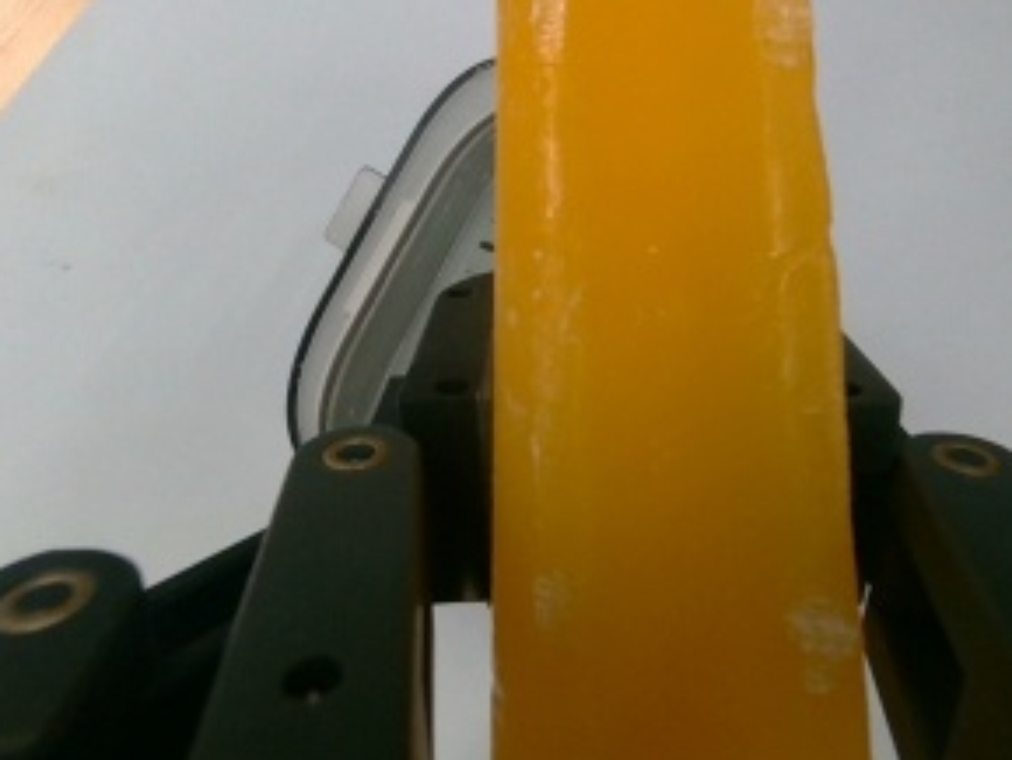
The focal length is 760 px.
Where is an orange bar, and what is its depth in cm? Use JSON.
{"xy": [677, 628], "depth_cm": 6.9}
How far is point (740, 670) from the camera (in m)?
0.069
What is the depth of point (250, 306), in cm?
23.6
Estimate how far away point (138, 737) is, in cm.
6.0
